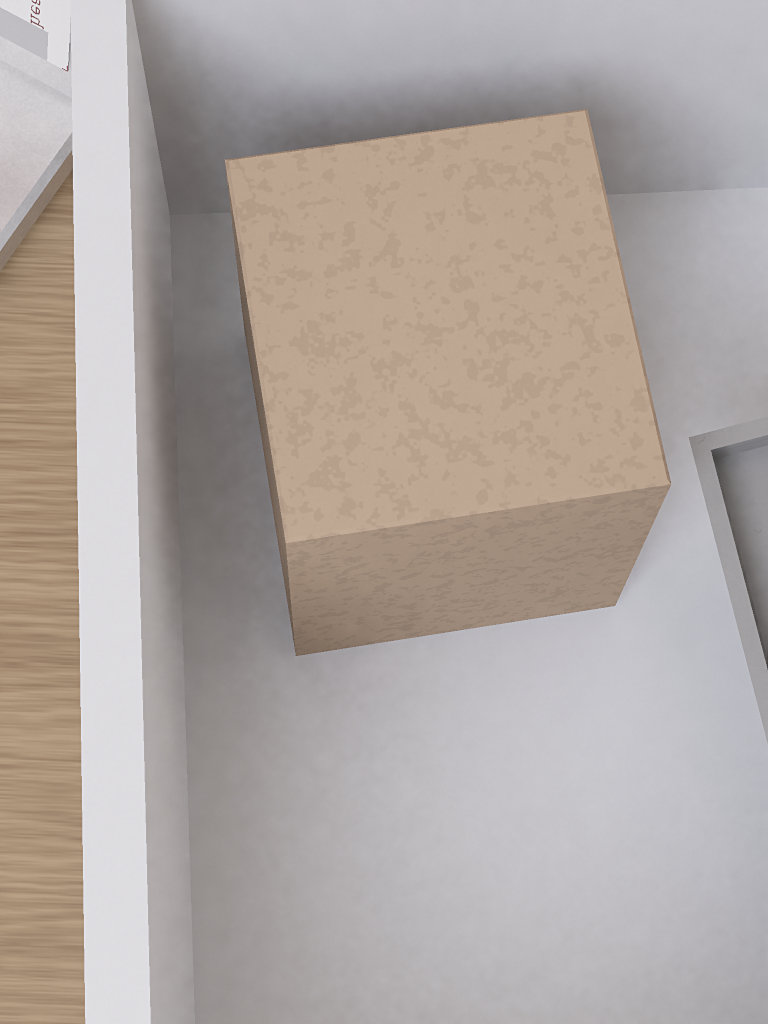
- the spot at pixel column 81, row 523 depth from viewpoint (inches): 15.2
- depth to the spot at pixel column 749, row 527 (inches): 18.3
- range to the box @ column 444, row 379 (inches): 16.7
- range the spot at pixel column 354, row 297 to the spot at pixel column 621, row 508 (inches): 2.8
